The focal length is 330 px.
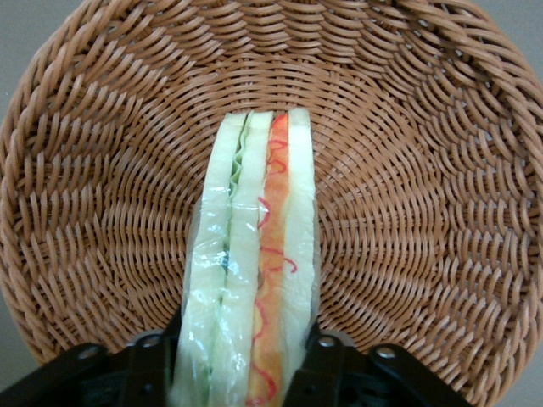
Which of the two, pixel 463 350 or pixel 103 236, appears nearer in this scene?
pixel 463 350

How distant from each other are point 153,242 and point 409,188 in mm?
163

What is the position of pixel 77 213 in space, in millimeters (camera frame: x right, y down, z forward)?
(-119, 3, 198)

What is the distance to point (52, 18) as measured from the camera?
199 mm

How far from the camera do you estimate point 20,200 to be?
0.561 ft

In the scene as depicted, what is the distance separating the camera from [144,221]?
0.208m

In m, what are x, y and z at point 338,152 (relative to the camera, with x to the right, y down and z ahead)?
(0.039, -0.033, 0.197)

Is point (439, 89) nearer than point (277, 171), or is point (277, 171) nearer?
point (277, 171)

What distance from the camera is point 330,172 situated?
0.198 m

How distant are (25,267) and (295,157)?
6.25 inches

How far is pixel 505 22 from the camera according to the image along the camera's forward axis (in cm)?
19.1

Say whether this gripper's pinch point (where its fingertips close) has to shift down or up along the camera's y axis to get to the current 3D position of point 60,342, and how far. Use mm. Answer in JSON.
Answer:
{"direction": "down", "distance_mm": 26}

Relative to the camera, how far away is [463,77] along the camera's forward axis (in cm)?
15.3

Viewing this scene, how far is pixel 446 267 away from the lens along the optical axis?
206 millimetres

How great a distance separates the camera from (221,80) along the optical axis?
0.628 feet

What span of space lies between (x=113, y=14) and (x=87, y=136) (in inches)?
2.66

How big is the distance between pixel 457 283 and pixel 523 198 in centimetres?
6.5

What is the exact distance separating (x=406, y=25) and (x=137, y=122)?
154 millimetres

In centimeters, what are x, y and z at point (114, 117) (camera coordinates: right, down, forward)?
(-9.2, -5.2, 18.9)

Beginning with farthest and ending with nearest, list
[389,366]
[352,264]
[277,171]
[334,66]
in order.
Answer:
[352,264], [334,66], [277,171], [389,366]

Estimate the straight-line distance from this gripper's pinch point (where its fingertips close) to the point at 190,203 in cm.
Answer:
8.0

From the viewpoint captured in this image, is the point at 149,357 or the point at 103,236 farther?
the point at 103,236

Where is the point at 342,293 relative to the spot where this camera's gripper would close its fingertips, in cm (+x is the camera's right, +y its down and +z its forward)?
(5.7, 0.3, 5.0)

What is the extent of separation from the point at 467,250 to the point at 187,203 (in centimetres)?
17.2

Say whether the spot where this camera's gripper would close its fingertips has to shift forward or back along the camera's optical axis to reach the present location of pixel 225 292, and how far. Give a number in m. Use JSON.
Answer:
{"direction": "back", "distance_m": 0.045}

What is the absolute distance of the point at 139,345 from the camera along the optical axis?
0.112m

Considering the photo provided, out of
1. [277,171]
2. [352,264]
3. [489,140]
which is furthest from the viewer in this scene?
[352,264]
